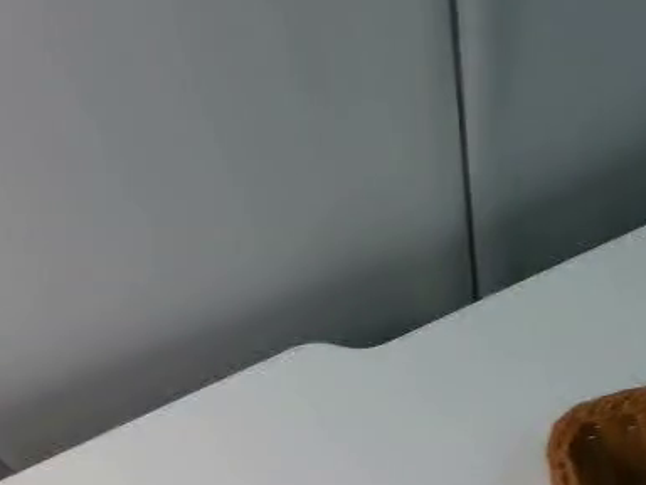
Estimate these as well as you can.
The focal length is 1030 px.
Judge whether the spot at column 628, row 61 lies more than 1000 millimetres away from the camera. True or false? false
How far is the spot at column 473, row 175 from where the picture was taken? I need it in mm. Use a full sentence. From the lens, the spot at column 473, row 175 is about 753 millimetres away.
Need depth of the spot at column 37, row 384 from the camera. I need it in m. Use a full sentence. Seen from the camera, the spot at column 37, row 384 lies at a depth of 0.767 metres.
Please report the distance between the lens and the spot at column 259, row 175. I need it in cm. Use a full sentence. The camera sees the spot at column 259, row 175 at a depth of 67.7 centimetres.
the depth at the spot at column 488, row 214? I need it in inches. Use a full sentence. From the viewpoint of this photo, the spot at column 488, row 214 is 31.4 inches away.
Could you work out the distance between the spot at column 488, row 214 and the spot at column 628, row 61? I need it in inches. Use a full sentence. distance from the spot at column 488, row 214 to the spot at column 628, row 61 is roughly 6.2 inches
